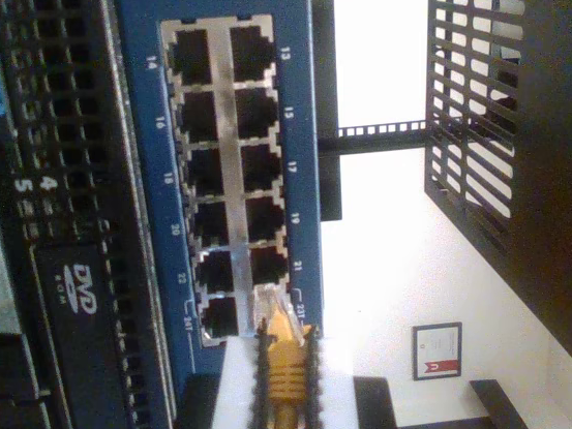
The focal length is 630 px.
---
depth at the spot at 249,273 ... 0.6 ft
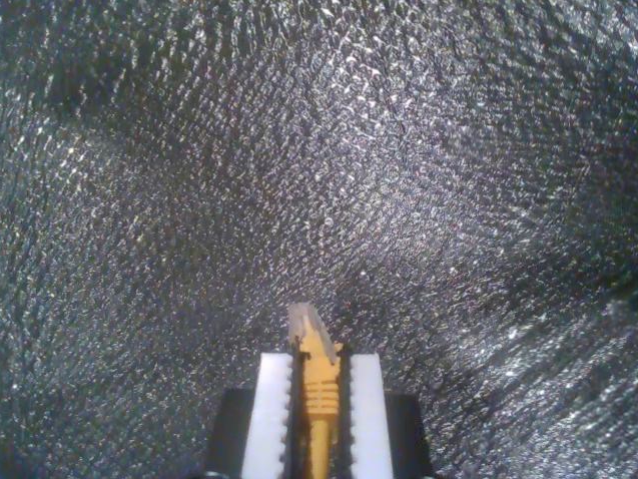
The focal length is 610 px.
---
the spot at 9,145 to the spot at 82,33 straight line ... 0.3 ft
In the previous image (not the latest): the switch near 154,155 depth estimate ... 0.5 ft
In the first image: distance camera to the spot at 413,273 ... 9.7 ft
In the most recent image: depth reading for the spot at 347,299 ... 1.1 ft
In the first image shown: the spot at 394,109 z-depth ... 8.7 ft
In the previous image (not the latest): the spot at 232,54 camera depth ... 0.5 ft
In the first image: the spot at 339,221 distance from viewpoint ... 9.6 ft
